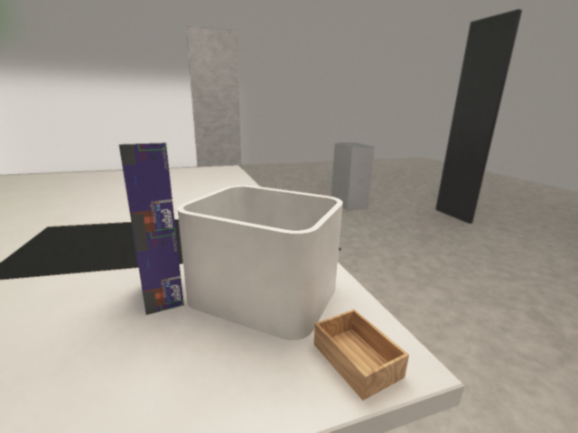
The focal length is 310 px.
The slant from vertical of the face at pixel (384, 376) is 0°.
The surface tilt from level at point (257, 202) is 90°.
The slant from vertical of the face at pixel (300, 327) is 0°.
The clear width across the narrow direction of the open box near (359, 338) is 4.8 centimeters.
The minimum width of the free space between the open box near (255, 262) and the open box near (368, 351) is 1.4 centimeters.
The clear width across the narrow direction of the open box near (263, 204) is 13.1 centimeters.
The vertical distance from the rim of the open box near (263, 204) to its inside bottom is 12.2 centimeters.
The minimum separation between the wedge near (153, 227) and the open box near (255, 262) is 0.4 centimeters.
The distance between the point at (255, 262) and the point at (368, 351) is 15.2 centimeters.
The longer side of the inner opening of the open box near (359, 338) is 7.3 centimeters.
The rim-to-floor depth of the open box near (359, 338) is 2.5 centimeters.
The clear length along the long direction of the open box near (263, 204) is 16.3 centimeters.
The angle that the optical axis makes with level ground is 20°.
